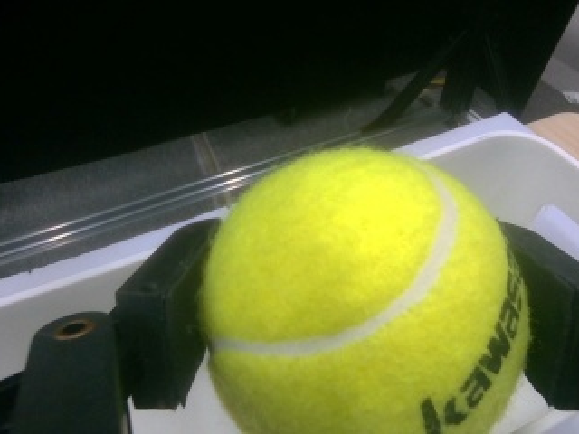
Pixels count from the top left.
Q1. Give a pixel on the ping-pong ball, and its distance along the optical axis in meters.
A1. not in this picture

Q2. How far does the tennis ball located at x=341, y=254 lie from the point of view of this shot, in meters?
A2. 0.060 metres

